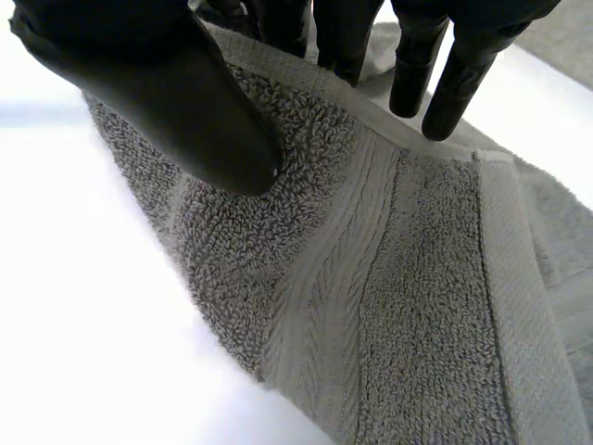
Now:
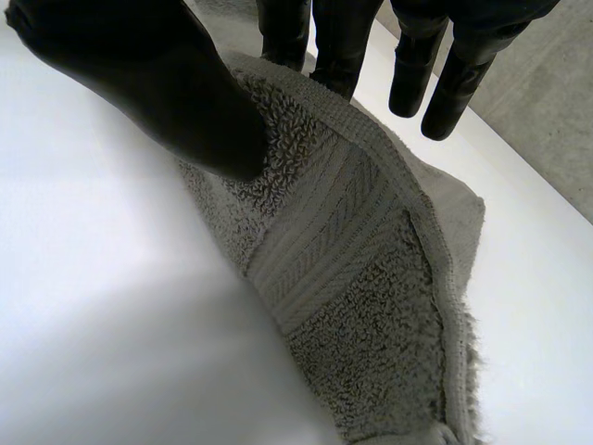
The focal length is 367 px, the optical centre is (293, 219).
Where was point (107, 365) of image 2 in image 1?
out of view
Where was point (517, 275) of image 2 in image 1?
out of view
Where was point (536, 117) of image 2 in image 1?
out of view
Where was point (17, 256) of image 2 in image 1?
[86, 364]
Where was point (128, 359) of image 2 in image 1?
out of view
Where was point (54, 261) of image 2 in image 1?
[122, 371]
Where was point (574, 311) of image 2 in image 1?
out of view
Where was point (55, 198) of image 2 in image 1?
[128, 289]
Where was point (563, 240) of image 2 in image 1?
out of view
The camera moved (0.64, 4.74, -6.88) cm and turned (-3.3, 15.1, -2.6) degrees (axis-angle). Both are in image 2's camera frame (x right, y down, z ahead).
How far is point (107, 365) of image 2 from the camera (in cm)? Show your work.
Same point in image 1: out of view, so can't triangulate
Depth by eye ≈ 24.2 cm
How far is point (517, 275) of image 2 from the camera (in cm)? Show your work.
Same point in image 1: out of view, so can't triangulate
Depth by eye ≈ 43.4 cm
